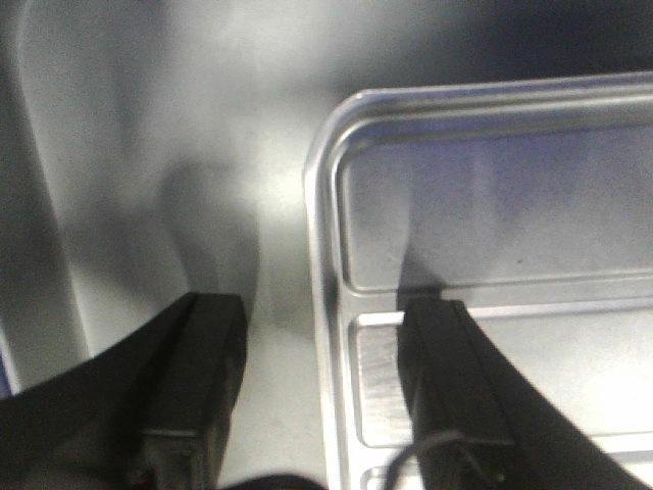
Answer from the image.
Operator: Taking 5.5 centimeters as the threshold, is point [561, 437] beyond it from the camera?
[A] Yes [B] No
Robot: A
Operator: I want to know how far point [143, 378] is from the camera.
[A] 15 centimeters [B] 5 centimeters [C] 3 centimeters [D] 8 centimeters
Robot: D
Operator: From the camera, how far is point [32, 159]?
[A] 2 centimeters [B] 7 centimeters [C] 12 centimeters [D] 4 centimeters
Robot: C
